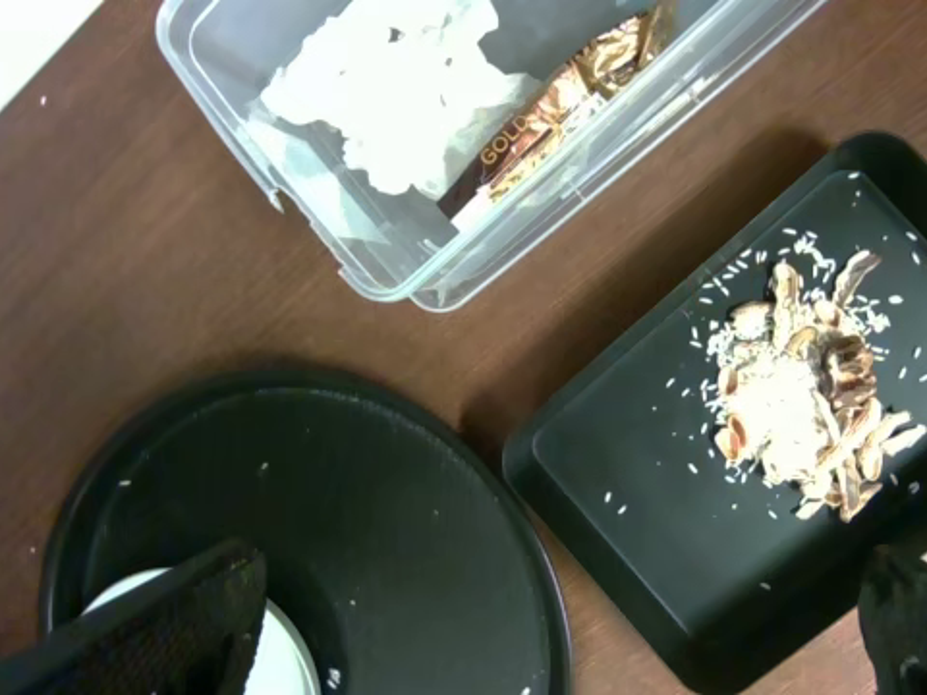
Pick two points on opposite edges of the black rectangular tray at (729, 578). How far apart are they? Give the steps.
Actual size ~ 18.9 cm
Edges: (685, 282), (923, 551)
Size in pixels = sqrt((923 - 685)**2 + (551 - 282)**2) = 359 px
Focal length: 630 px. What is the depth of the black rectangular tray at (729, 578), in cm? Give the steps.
Distance from the camera = focal length * actual size / size in pixels = 630 * 18.9 / 359 = 33.2 cm
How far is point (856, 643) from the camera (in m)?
0.36
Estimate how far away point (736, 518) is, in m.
0.37
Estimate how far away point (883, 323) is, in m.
0.35
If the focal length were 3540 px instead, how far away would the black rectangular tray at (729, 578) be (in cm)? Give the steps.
Distance from the camera = focal length * actual size / size in pixels = 3540 * 18.9 / 359 = 186.4 cm
